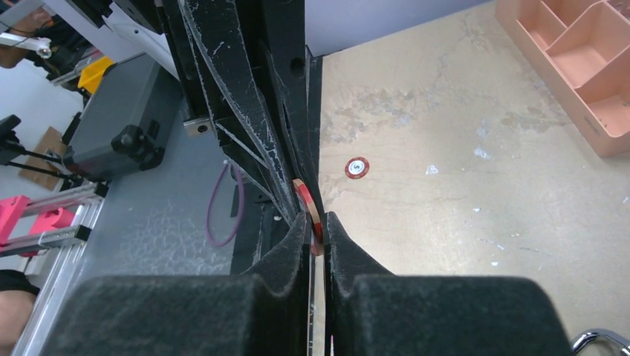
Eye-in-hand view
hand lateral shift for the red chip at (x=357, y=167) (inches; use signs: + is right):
+2.4
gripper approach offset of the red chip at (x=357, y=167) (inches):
10.3
